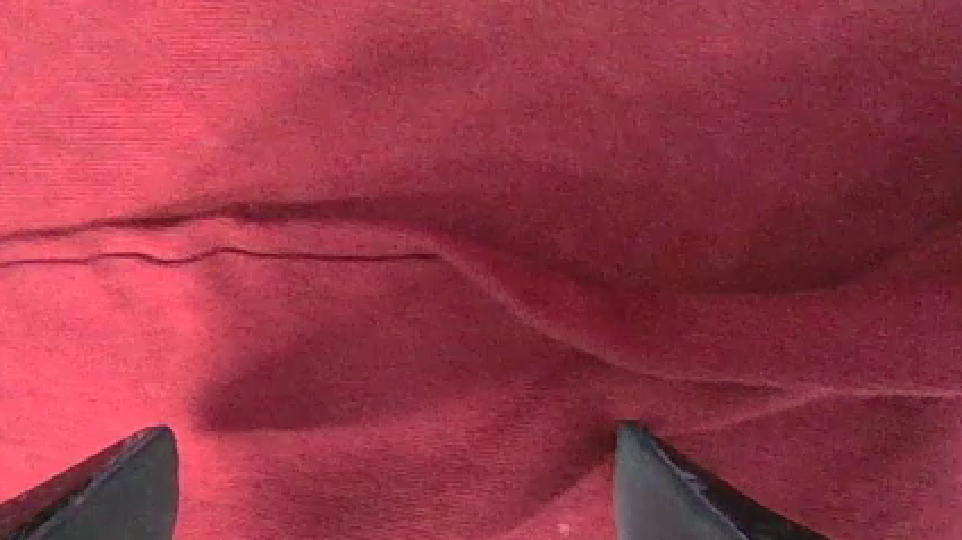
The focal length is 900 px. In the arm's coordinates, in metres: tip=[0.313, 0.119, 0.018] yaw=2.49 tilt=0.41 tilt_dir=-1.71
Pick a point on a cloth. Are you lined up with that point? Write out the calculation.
Cloth: at (384, 146)
Going straight down, the gripper lands at: (403, 426)
Gap right in the image ≈ -0.002 m
Gap up in the image ≈ 0.050 m
Image right, in the arm's axes = (cos(yaw), sin(yaw)) = (cos(2.49), sin(2.49)) = (-0.795, 0.606)
Image up, in the arm's axes = (-sin(yaw), cos(yaw)) = (-0.606, -0.795)
Move = gap right × image right + gap up × image up = -0.002 × (-0.795, 0.606) + 0.050 × (-0.606, -0.795) = (-0.029, -0.041) m
New position = tip + move = (0.313, 0.119) + (-0.029, -0.041) = (0.284, 0.078) m
Distance to move = √((-0.029)² + (-0.041)²) = 0.050 m
Lined up (within 0.02 m)? 0.050 ≥ 0.02, so no
